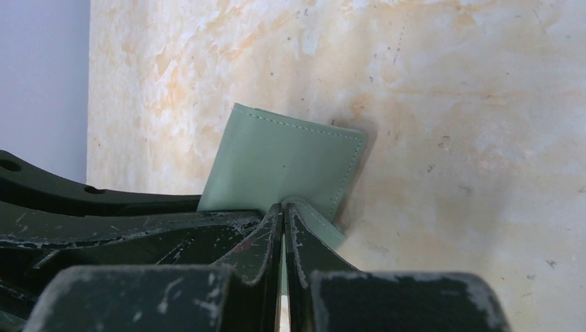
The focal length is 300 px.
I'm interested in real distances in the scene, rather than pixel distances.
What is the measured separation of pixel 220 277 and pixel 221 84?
0.239 m

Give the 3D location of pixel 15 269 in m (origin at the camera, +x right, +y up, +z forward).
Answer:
(-0.099, -0.036, 0.106)

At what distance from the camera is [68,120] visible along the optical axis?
577mm

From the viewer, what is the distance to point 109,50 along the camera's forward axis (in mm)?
463

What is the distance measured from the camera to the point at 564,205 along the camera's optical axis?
0.106m

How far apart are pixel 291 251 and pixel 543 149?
0.330 feet

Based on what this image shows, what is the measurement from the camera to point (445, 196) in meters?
0.133

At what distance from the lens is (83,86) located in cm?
58.2

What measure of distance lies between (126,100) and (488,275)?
1.475 feet

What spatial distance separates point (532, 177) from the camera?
0.367ft

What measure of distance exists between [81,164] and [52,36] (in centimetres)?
24.2

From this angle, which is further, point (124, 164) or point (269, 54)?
point (124, 164)

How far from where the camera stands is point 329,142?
14.6 centimetres

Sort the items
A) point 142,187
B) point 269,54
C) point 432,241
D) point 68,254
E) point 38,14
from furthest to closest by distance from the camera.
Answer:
point 38,14
point 142,187
point 269,54
point 432,241
point 68,254

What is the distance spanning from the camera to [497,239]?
0.120 meters

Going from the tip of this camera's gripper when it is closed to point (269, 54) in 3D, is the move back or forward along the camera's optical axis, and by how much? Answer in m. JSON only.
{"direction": "forward", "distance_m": 0.061}

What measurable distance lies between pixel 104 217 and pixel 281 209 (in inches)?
2.98

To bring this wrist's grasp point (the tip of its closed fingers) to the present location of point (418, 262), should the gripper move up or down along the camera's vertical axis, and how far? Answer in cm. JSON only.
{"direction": "down", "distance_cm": 2.5}

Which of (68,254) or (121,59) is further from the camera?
(121,59)

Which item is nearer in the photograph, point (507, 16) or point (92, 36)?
point (507, 16)

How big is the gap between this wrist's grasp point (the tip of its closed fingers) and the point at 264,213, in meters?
0.011

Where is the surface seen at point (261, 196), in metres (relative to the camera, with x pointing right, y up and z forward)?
(-0.015, -0.014, 0.147)

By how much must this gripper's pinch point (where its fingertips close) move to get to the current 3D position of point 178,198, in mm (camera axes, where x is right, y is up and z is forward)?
(-54, 5, 1)

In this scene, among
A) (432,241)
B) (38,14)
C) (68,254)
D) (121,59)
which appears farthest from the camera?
(38,14)

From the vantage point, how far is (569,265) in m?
0.105

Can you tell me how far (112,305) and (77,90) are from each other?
697mm

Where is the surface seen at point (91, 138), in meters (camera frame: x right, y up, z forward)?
(-0.374, 0.054, 0.549)
